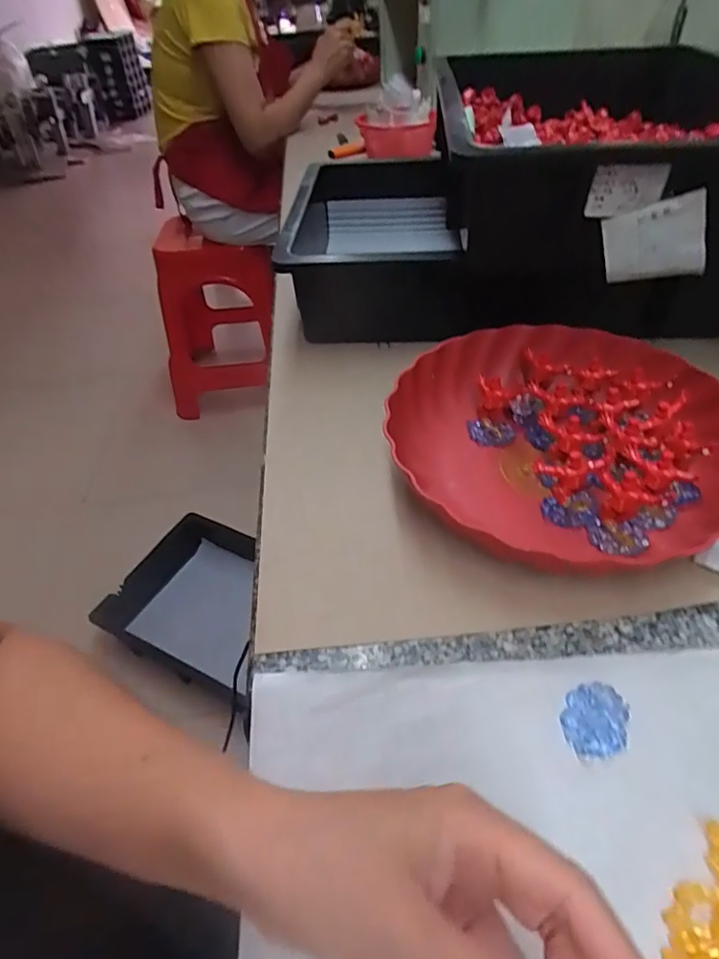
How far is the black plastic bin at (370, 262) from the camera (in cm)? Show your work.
Endpoints: (273, 249), (462, 251)
Physical size: about 20.7 cm
Size in pixels = sqrt((462 - 273)^2 + (251 - 249)^2) = 189 px
Focal length: about 540 px
Depth = focal length * physical size / size in pixels = 540 * 20.7 / 189 = 59.1 cm
